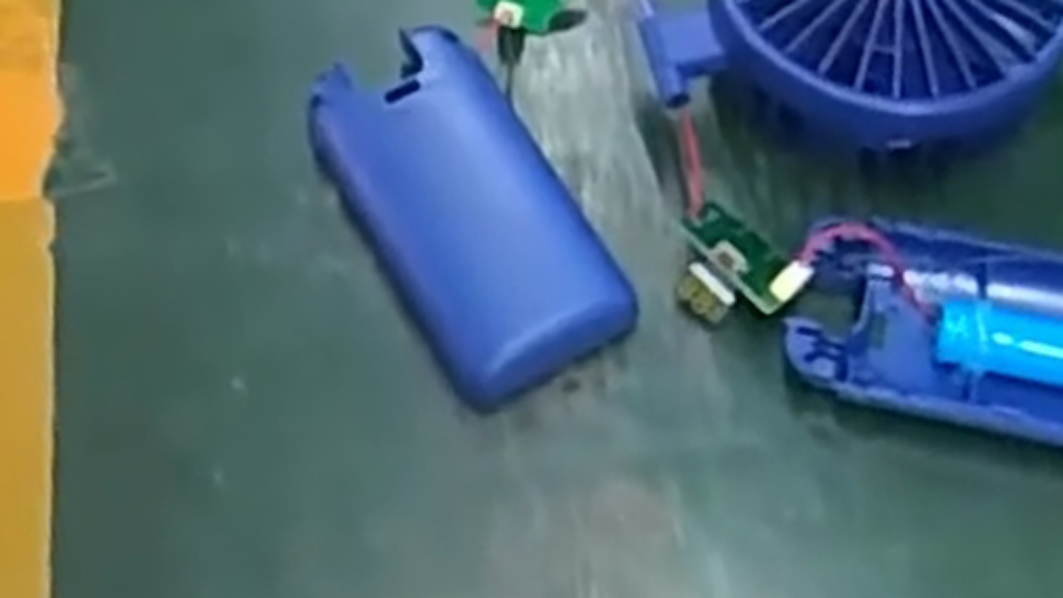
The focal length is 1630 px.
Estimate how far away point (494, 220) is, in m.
0.37
